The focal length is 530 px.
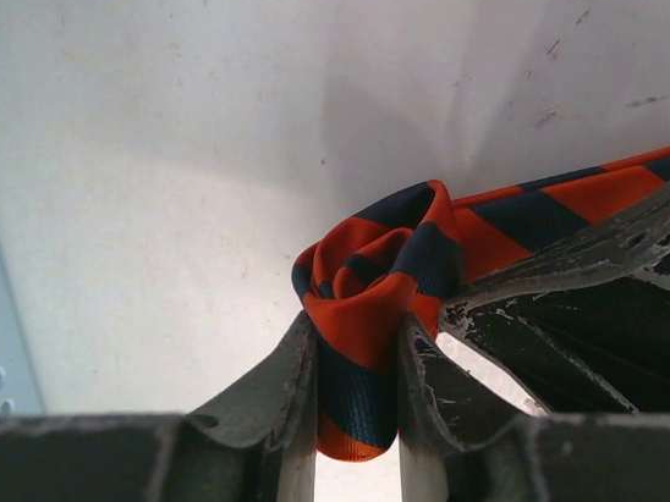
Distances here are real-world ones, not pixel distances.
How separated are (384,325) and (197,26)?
10.8 centimetres

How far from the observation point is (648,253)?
0.325ft

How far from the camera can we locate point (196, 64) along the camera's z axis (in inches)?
6.58

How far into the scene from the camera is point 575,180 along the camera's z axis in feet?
0.550

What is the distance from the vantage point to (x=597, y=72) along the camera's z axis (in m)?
0.158

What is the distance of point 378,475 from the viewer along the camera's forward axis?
0.763 feet

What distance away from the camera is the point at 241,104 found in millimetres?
171

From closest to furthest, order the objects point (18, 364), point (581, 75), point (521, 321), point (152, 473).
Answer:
point (152, 473)
point (521, 321)
point (581, 75)
point (18, 364)

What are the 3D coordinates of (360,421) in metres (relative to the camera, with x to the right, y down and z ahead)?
(0.006, 0.040, 0.123)

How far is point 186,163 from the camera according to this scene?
0.591ft

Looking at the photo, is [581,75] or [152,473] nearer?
[152,473]

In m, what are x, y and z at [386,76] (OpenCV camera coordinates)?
(0.016, -0.054, 0.164)

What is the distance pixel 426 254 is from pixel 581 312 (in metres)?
0.042

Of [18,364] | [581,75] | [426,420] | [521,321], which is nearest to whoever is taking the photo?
[426,420]

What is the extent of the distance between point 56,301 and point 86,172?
0.055m

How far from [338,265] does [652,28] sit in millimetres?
118

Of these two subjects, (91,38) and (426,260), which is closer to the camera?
(426,260)

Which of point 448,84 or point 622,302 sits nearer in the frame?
point 622,302

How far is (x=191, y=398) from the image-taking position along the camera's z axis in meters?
0.222

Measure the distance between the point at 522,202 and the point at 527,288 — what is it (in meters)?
0.048

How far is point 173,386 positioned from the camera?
22.0 centimetres

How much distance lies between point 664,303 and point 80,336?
0.661 feet

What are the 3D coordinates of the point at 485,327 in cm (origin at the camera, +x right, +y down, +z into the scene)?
(4.2, 2.1, 14.4)
